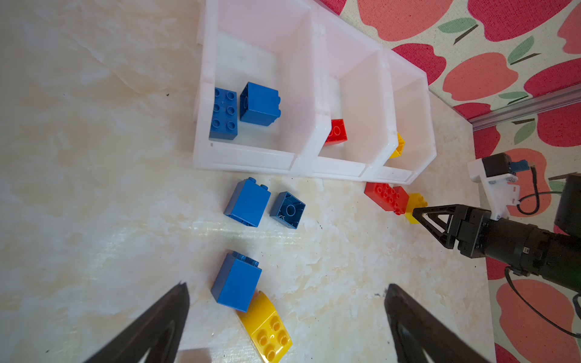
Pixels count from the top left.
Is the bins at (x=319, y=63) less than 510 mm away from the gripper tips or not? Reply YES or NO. YES
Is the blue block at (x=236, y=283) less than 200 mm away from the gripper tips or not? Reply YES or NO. YES
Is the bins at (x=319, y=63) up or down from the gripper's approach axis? up
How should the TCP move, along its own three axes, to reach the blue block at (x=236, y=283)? 48 mm to the left / 81 mm down / 67 mm forward
